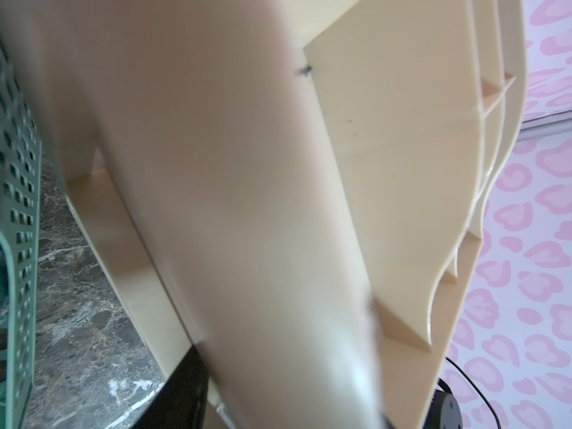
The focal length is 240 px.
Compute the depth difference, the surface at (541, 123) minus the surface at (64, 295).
34.3cm
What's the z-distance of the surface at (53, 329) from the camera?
19.9cm
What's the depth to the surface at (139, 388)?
24.6cm
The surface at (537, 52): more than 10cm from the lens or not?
yes
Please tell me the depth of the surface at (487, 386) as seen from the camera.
64.1cm
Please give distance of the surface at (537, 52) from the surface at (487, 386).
68.9cm
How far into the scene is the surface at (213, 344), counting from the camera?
7.1cm
